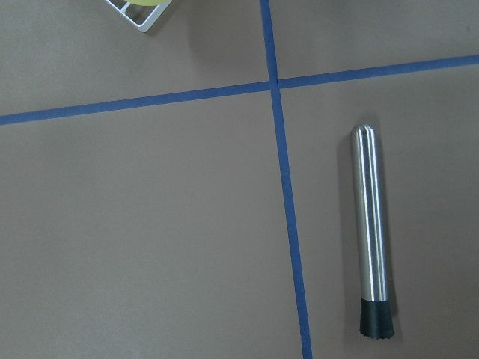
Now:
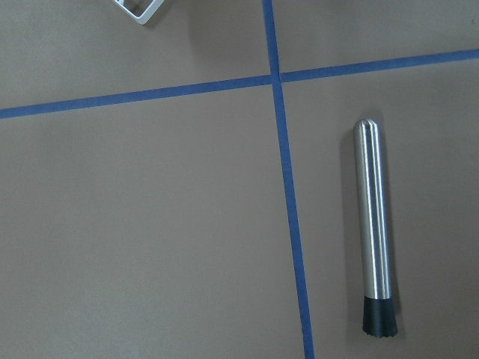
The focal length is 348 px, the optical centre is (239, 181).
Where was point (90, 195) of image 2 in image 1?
[92, 199]
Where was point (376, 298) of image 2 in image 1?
[372, 300]
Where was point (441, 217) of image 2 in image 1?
[437, 220]
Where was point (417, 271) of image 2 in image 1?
[413, 273]
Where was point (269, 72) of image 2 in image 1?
[267, 79]
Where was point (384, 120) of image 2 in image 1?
[380, 125]
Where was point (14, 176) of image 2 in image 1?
[19, 180]
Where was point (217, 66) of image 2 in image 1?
[217, 73]
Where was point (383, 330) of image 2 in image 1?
[380, 332]
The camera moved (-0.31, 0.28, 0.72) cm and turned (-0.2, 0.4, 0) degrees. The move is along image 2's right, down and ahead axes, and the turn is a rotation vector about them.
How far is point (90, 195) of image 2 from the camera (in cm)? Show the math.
In image 1: (92, 199)
Lens distortion: small
Corrected for the turn = (92, 199) rotated by (0.2, -0.4, 0) degrees = (89, 198)
Parallax in y = 198 − 195 = 3 px, too small to triangulate
Depth ≈ 36.0 cm
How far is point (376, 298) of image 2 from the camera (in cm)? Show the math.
In image 1: (372, 300)
Lens distortion: small
Corrected for the turn = (372, 300) rotated by (0.2, -0.4, 0) degrees = (369, 298)
Parallax in x = 369 − 376 = -7 px, too small to triangulate
Depth ≈ 33.6 cm
